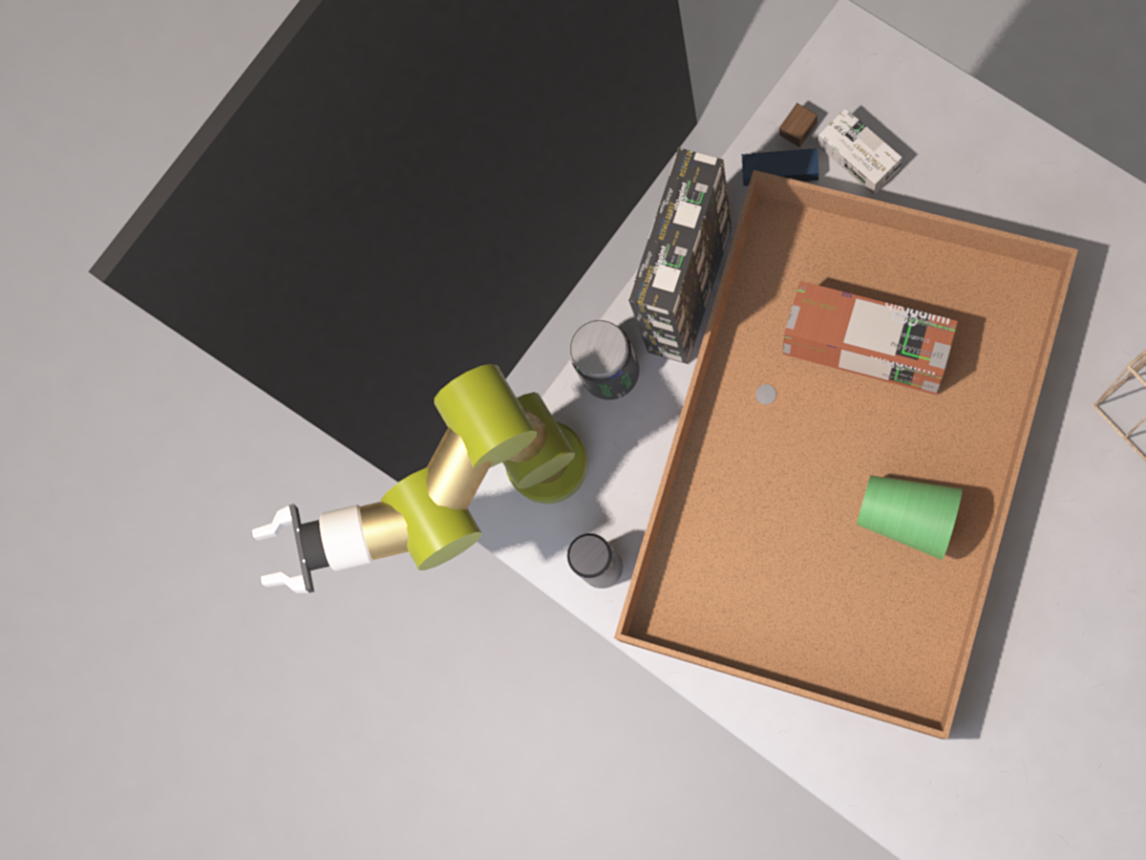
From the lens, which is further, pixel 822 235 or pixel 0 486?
pixel 0 486

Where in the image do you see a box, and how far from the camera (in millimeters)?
(682, 256), 1842 millimeters

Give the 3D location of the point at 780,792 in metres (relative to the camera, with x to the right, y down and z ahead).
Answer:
(0.359, 0.627, 2.851)

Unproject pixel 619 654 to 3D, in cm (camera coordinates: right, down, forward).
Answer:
(8.2, 39.9, 293.3)

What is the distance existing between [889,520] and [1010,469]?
0.540 feet

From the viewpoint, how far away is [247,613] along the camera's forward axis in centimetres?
303.6

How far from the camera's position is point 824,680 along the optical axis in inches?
77.96

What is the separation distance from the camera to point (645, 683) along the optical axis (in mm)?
2917

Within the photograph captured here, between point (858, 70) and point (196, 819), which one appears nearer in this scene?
point (858, 70)

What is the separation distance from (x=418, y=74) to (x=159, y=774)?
1.580 meters

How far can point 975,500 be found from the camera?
1.997 m

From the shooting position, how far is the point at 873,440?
2027 mm

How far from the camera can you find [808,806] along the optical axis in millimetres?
2841

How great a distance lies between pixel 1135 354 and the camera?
6.588ft

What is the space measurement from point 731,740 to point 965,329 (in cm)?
109.3

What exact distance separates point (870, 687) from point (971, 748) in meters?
0.136

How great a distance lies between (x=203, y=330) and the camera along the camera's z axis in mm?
1901
